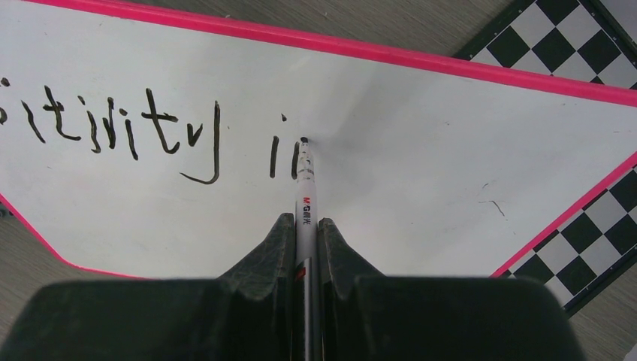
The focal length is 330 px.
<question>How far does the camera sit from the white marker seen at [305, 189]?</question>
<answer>Around 14.5 centimeters</answer>
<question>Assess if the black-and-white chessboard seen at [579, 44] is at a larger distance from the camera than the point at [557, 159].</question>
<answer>Yes</answer>
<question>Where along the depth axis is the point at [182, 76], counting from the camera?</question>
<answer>Around 16.6 centimeters</answer>
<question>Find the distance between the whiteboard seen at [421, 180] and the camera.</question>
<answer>Around 19.9 centimeters</answer>
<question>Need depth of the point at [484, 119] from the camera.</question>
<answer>Around 16.6 centimeters</answer>
